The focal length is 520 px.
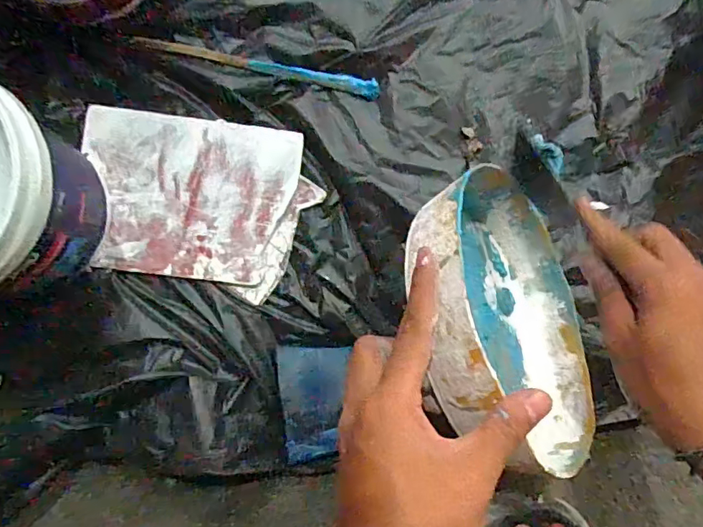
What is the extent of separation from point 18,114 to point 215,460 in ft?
0.878

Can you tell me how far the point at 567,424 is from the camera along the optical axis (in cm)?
37.5

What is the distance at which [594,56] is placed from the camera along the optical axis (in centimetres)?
44.5

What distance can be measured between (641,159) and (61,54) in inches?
19.11

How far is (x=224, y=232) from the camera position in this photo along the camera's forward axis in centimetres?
43.4

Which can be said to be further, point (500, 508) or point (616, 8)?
point (616, 8)

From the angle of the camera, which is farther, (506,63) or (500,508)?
(506,63)

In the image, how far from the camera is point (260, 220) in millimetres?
433

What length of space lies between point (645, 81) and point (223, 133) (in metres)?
0.367

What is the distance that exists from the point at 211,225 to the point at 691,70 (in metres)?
0.440

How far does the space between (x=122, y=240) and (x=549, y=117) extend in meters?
0.372

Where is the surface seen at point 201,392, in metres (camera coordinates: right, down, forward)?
(-0.116, 0.100, 0.416)

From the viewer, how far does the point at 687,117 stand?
1.440 feet

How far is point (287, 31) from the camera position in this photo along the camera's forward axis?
0.444 meters

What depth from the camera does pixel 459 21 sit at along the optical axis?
1.446ft

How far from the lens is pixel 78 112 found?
439 mm

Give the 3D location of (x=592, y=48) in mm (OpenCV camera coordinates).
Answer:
(214, -191, 445)

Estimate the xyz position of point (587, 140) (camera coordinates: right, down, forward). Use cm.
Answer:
(20.7, -10.8, 44.1)

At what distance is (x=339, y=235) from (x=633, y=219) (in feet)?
0.828

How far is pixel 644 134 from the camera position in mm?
437
